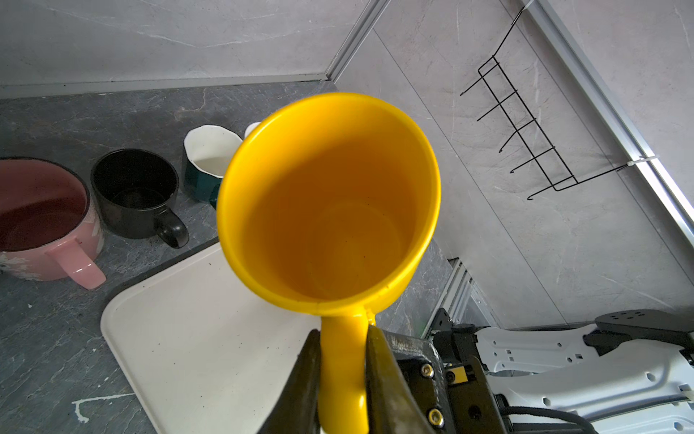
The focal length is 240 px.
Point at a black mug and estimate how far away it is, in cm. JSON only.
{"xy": [133, 177], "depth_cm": 33.1}
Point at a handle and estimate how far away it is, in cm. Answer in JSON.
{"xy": [343, 416], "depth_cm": 6.2}
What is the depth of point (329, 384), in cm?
7.1
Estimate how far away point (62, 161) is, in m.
0.332
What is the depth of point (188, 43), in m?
0.455
